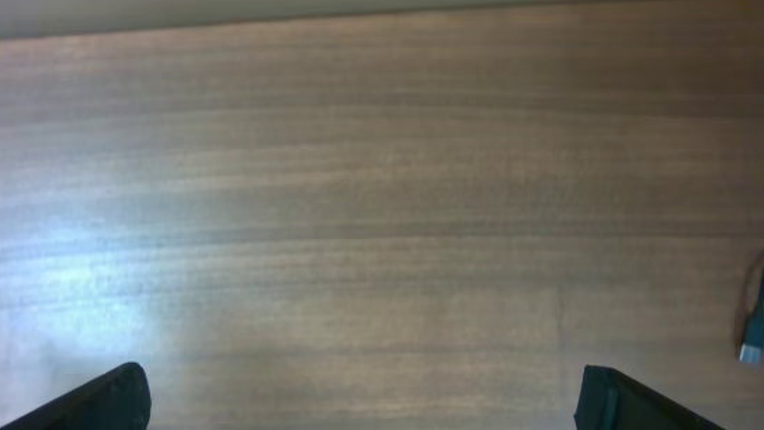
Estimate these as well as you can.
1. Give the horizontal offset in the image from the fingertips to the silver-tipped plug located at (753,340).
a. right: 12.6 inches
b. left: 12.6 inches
a
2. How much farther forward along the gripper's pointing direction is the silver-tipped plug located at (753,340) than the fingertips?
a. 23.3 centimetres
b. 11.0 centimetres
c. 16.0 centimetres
a
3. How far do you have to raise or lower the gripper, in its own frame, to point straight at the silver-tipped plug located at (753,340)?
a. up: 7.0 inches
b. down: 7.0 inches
b
